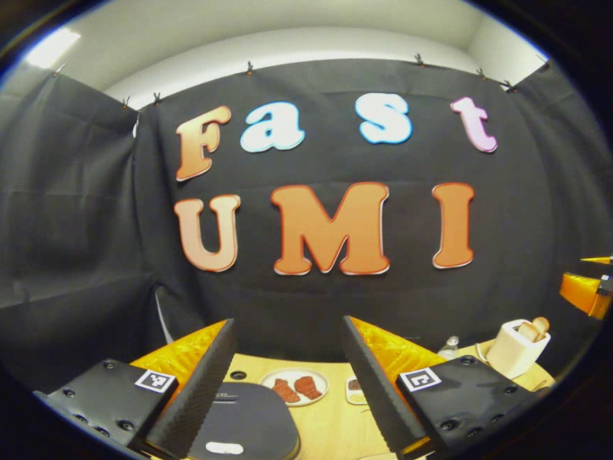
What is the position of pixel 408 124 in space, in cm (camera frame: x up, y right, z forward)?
(39.0, 34.7, 61.1)

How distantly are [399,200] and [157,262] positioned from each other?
104.9cm

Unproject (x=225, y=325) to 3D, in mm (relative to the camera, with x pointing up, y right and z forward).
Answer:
(-73, -53, 132)

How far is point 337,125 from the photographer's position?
2.215ft

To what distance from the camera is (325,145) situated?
0.685 meters

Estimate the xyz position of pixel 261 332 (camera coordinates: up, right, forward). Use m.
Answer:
(-0.447, -0.163, 0.768)

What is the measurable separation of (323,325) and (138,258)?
2.842ft

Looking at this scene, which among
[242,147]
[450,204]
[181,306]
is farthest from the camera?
[181,306]

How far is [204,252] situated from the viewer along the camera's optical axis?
82.4cm

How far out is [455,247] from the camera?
0.570 meters

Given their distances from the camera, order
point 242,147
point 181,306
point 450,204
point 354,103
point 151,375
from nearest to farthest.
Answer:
point 151,375 < point 450,204 < point 354,103 < point 242,147 < point 181,306

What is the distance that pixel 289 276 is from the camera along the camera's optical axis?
72.7 cm

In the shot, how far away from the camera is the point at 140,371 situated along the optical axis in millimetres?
57

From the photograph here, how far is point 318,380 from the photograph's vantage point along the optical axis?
54.9 cm

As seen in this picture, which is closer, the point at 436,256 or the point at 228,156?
the point at 436,256

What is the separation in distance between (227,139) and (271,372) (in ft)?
3.215

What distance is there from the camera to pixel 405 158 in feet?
2.028

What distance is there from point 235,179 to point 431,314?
0.854 meters

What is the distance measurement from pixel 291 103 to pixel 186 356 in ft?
2.904

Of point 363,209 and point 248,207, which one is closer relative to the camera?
point 363,209

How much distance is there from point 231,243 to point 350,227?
0.426 m

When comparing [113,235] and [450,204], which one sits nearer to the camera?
[450,204]

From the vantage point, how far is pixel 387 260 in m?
0.641
